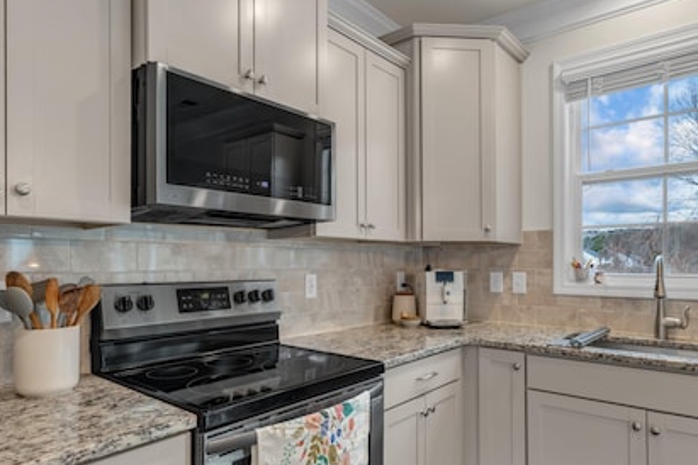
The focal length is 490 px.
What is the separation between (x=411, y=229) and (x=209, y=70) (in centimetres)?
136

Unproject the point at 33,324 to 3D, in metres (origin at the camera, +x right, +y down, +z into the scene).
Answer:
(-0.86, 0.25, 1.32)

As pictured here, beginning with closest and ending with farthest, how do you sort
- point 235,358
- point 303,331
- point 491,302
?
point 235,358
point 303,331
point 491,302

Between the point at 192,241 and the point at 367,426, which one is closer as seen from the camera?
the point at 367,426

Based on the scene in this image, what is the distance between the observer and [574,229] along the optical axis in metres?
2.72

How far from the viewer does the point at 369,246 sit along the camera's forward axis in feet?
9.10

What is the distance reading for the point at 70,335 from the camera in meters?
1.34

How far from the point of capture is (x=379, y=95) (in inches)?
98.8

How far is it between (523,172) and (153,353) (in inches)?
86.9

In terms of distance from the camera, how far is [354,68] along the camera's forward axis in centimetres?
235

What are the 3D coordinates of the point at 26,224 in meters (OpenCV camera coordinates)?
(-0.97, -0.02, 1.47)

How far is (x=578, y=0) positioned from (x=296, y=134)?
1860 millimetres

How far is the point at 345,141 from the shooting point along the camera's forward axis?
229cm

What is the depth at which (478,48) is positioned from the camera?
2.66 metres

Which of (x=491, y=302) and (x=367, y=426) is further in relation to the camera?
(x=491, y=302)

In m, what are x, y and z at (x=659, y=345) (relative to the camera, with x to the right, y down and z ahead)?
(1.43, 0.52, 2.25)

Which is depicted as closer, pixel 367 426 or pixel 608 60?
pixel 367 426

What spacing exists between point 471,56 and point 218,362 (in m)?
2.00

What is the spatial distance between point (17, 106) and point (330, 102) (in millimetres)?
1250

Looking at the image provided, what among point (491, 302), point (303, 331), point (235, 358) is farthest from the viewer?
point (491, 302)

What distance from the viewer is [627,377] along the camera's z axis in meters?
1.91

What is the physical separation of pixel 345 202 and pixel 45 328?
4.26 feet

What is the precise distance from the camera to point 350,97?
7.65 ft
